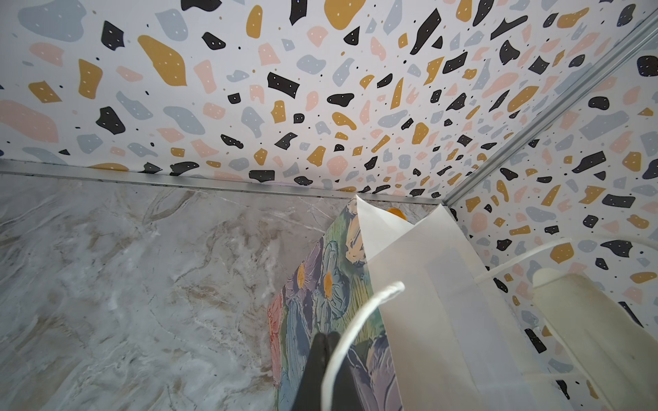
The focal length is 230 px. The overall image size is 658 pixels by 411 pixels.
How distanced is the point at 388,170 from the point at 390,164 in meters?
0.018

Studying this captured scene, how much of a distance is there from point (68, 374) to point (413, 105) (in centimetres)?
63.8

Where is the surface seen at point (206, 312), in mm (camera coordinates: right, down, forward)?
(-170, 128, 330)

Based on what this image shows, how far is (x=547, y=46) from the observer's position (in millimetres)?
456

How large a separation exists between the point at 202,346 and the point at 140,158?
0.317 metres

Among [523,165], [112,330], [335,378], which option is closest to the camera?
[335,378]

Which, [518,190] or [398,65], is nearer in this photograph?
[398,65]

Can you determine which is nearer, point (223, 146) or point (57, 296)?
point (57, 296)

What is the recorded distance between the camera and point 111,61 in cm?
29.1

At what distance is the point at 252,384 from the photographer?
1.005 feet

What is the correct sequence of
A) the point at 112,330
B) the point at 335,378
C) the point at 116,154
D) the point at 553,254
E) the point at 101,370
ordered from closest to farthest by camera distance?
the point at 335,378
the point at 101,370
the point at 112,330
the point at 116,154
the point at 553,254

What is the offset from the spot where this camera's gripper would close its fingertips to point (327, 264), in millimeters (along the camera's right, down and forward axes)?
(2, -15, 91)

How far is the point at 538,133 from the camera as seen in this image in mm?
629

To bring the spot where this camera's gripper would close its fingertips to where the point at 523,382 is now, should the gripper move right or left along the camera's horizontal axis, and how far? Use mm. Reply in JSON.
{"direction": "right", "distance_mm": 131}

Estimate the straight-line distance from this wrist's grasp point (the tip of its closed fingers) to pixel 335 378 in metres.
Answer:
0.025

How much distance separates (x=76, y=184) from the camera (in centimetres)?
35.1

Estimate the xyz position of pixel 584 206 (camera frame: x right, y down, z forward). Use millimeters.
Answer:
(635, -26, 564)

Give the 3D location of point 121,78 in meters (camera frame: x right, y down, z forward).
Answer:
(-0.272, -0.173, 0.308)

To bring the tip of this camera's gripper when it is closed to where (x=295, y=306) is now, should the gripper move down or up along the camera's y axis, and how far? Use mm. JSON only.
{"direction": "down", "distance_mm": 36}

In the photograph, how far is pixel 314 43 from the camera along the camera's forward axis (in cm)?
34.1

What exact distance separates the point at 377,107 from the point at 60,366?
56.8cm

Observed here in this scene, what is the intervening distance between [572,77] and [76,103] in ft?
3.144

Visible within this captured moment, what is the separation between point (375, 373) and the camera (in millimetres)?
117

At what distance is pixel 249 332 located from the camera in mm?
338

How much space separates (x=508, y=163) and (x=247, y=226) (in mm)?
764

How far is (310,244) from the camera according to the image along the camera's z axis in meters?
0.469

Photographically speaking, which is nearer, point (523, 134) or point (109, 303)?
point (109, 303)
